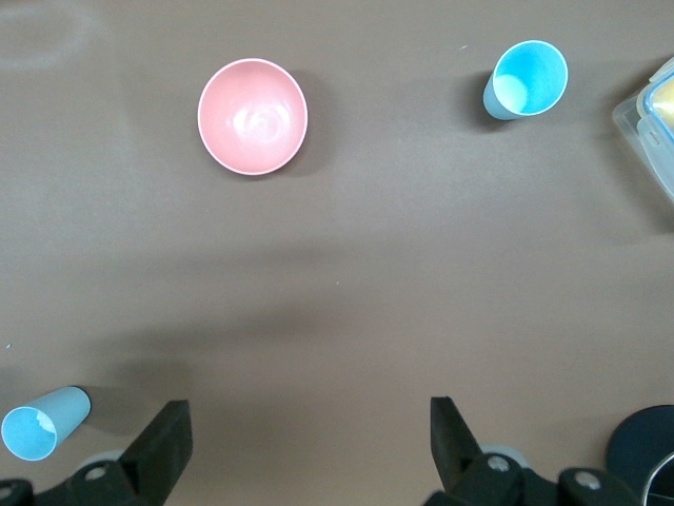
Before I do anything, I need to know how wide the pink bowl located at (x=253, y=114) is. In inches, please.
roughly 5.3 inches
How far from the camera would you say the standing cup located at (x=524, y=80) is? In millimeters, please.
Maybe 485 millimeters.
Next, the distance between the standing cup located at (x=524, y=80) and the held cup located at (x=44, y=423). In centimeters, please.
78.6 centimeters
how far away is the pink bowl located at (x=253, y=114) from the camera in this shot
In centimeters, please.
Depth: 51.3 centimeters.
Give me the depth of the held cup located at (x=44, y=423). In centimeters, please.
I'd estimate 57.2 centimeters.
